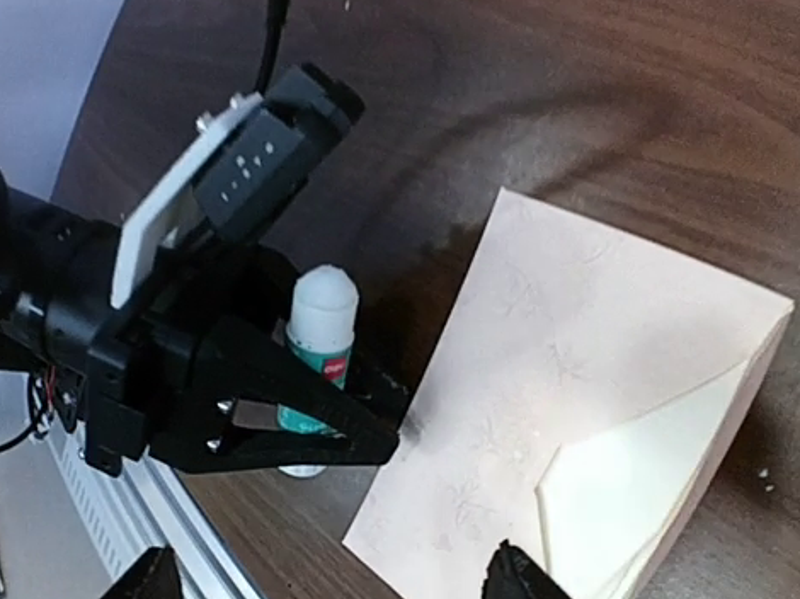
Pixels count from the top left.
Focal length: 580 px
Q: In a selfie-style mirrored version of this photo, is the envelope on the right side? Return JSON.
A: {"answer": "no"}
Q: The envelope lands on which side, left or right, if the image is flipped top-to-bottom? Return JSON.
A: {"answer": "right"}
